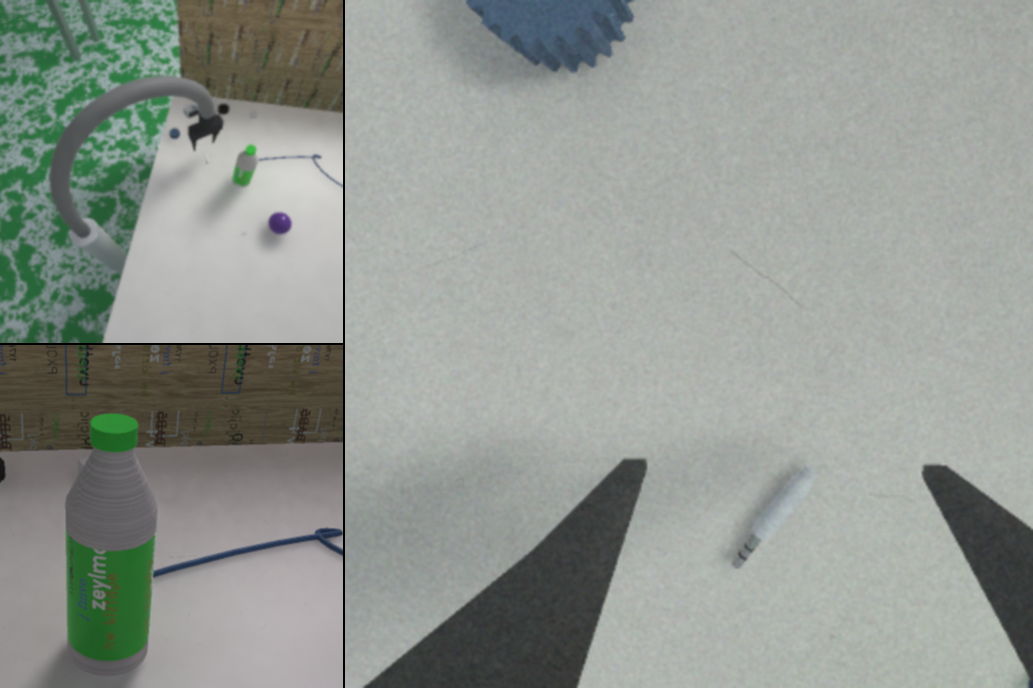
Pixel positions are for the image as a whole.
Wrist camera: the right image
Q1. If I'm looking through this camera, how far away is the surface at [701, 161]?
Options: 3.3 inches | 6.2 inches | 22.3 inches | 11.8 inches
A1. 6.2 inches

Q2. What depth would a depth sensor at the camera report for the surface at [987, 631]?
Options: 2.2 inches | 6.9 inches | 3.9 inches | 1.3 inches
A2. 6.9 inches

Q3. farther from camera: the surface at [888, 21] or the surface at [765, 625]?
Options: the surface at [888, 21] | the surface at [765, 625]
A3. the surface at [765, 625]

Q4. what depth is the plug located at [777, 511] at
Options: 6.6 inches | 3.9 inches
A4. 6.6 inches

Q5. How much is the distance from the surface at [987, 631] to the plug located at [777, 511]?
Options: 3.4 inches | 1.6 inches
A5. 3.4 inches

Q6. What's the distance to the surface at [789, 245] from the camera position?
Options: 17.4 inches | 6.3 inches | 10.4 inches
A6. 6.3 inches

Q7. Estimate depth: the surface at [362, 482].
Options: 14.9 inches | 7.4 inches
A7. 7.4 inches

